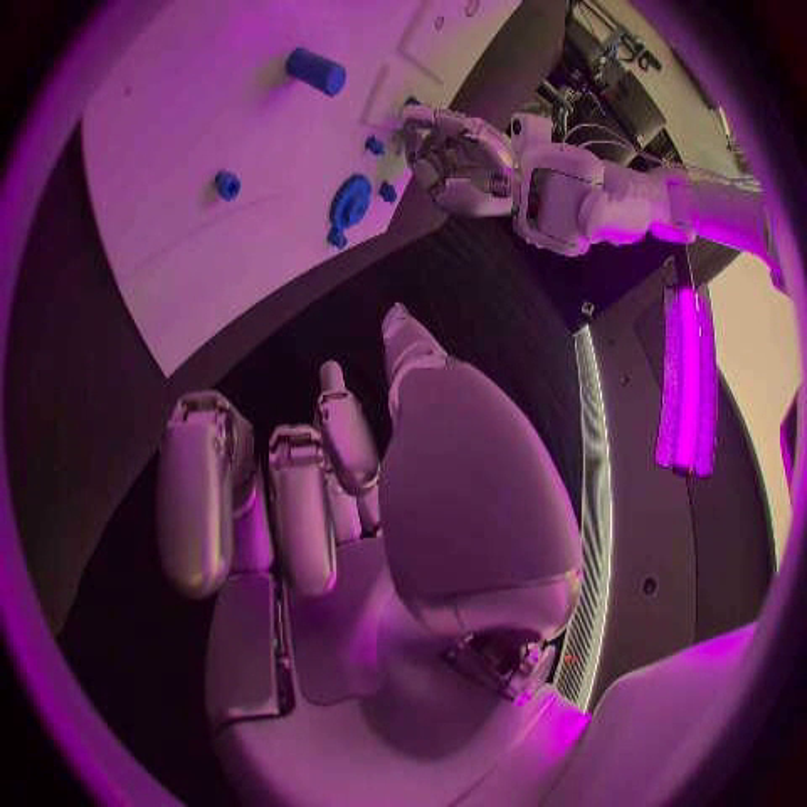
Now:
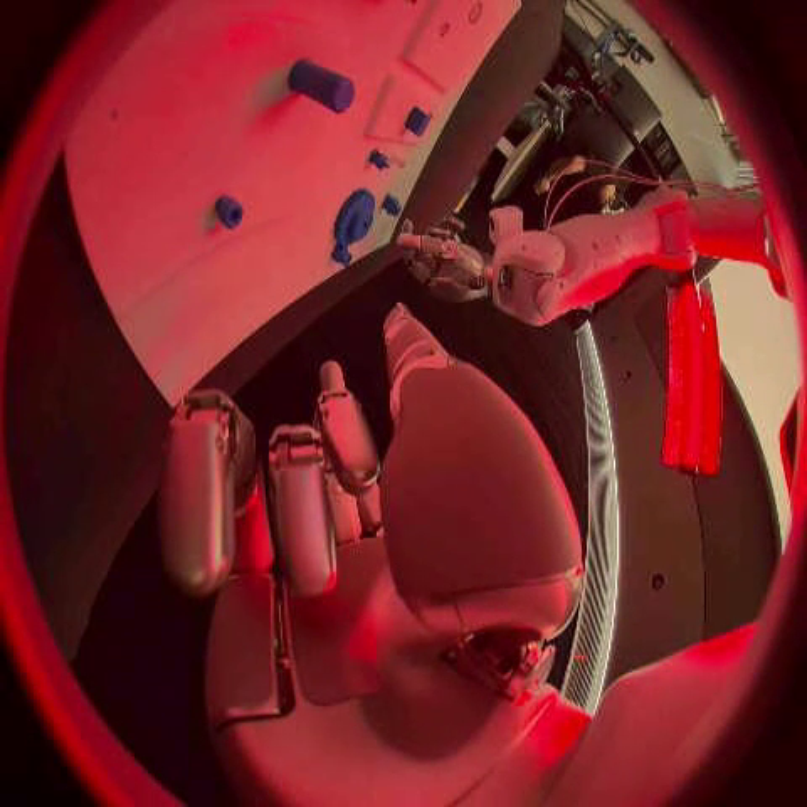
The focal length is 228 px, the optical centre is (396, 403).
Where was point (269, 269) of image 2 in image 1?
[266, 245]
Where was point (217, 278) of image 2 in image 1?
[215, 248]
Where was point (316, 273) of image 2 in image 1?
[314, 253]
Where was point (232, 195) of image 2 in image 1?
[231, 170]
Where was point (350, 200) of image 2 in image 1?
[346, 184]
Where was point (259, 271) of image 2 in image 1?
[256, 246]
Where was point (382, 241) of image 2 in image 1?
[379, 227]
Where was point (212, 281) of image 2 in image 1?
[210, 251]
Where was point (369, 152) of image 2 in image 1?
[365, 138]
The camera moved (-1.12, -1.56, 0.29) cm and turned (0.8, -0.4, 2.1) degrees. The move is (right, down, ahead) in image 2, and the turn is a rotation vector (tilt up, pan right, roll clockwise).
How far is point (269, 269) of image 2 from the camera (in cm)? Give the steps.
Same point in image 1: (266, 245)
Lens distortion: too large to triangulate
Depth ≈ 17.8 cm
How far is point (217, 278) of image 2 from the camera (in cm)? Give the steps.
Same point in image 1: (215, 248)
Lens distortion: too large to triangulate
Depth ≈ 12.6 cm
